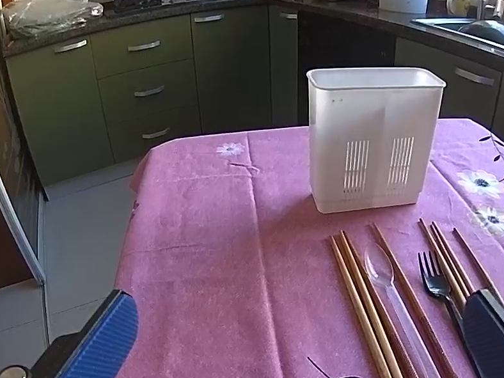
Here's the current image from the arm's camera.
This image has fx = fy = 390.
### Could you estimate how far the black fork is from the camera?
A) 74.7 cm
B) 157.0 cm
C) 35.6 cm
C

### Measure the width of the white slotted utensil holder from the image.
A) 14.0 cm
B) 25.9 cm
A

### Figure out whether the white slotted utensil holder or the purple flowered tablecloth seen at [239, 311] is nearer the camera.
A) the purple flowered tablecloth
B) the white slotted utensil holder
A

